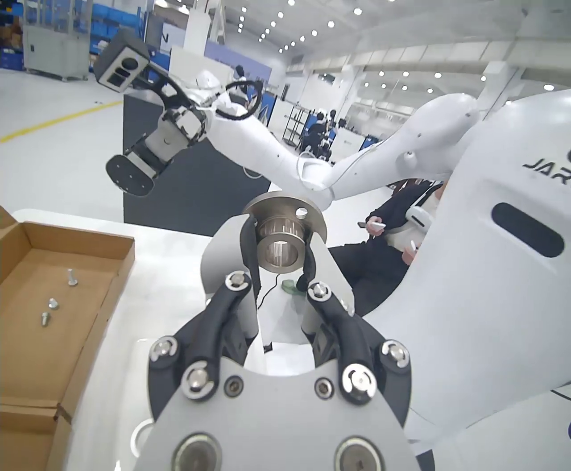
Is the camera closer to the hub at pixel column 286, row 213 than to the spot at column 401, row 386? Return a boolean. False
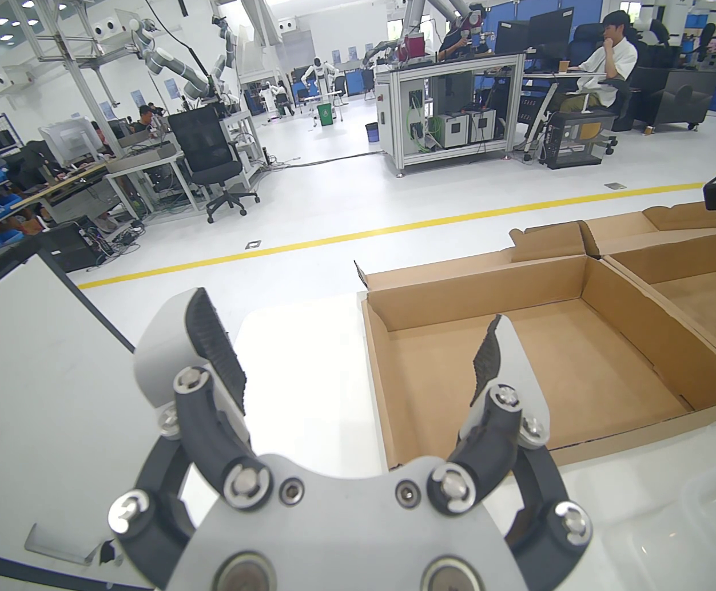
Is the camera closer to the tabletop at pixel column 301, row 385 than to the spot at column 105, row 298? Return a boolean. True
